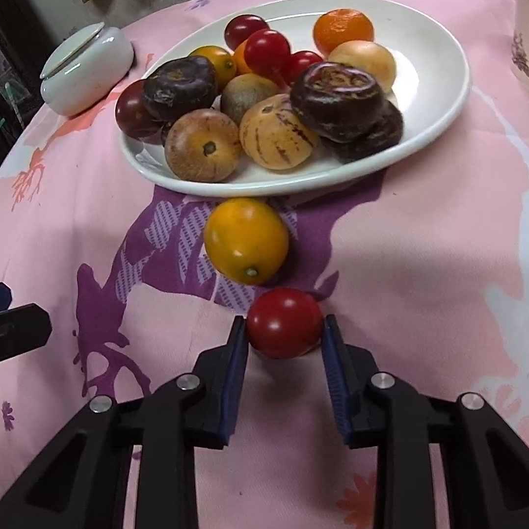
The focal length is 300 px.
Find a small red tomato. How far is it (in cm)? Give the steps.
Pixel: (286, 318)
Edges: (246, 323), (322, 323)
Size in pixels = 322 - 246 = 76 px
Real size ≈ 2.9 cm
Distance = focal length × real size / size in pixels = 300 × 2.9 / 76 = 11.4 cm
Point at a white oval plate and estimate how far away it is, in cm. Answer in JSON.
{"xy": [433, 70], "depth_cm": 16.3}
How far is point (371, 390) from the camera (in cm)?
7.5
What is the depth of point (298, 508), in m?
0.10
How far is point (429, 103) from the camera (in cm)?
15.4
